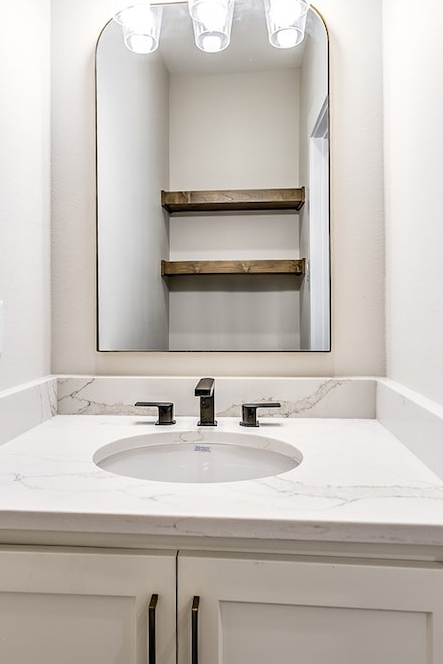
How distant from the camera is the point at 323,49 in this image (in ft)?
4.53

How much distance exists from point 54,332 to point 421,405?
93 cm

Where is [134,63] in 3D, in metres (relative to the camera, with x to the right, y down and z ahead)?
(-0.23, -0.71, 1.43)

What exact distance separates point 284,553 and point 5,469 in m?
0.51

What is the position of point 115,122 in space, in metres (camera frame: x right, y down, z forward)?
(-0.28, -0.55, 1.44)

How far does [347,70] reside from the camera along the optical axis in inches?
54.7

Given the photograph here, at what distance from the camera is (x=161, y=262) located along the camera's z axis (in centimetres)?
143

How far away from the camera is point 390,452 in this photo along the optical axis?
111 cm

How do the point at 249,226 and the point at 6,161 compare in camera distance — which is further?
the point at 249,226

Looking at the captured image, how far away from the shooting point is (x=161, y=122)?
1.42 meters

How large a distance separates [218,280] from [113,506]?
2.38ft

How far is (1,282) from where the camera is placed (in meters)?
1.18

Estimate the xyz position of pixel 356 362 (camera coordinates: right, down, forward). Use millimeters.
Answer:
(339, 75, 1422)

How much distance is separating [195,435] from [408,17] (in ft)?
3.30

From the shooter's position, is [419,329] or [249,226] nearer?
[419,329]

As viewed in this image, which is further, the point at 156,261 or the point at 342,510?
the point at 156,261

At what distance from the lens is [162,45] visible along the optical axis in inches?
55.5

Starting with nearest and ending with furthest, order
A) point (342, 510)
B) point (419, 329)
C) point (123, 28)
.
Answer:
1. point (342, 510)
2. point (419, 329)
3. point (123, 28)

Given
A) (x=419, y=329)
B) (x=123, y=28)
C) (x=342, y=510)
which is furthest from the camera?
(x=123, y=28)

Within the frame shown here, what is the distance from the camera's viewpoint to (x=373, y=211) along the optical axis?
1.40 metres

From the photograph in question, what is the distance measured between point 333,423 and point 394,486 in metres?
0.43

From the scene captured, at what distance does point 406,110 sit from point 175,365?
808 millimetres

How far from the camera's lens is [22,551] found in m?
0.82
